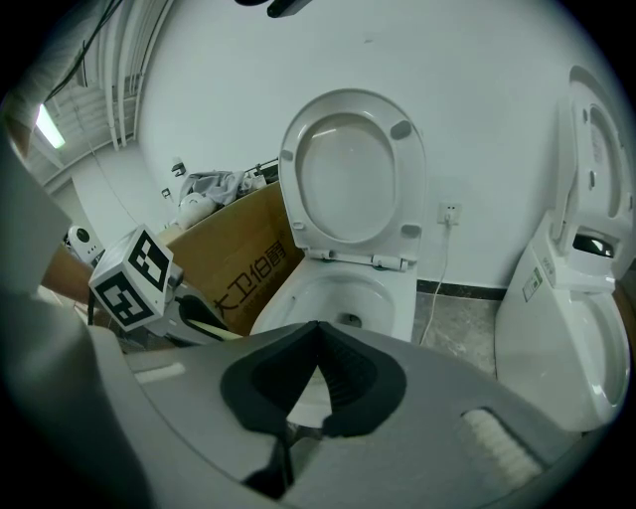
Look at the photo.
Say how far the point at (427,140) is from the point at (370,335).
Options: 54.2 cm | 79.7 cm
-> 54.2 cm
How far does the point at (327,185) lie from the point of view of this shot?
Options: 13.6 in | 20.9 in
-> 13.6 in
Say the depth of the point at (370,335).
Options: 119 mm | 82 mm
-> 82 mm
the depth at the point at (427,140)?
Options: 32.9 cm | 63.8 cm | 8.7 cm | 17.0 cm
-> 32.9 cm
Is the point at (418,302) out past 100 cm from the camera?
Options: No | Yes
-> No
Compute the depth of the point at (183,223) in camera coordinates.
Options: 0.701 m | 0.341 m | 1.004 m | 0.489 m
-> 0.341 m
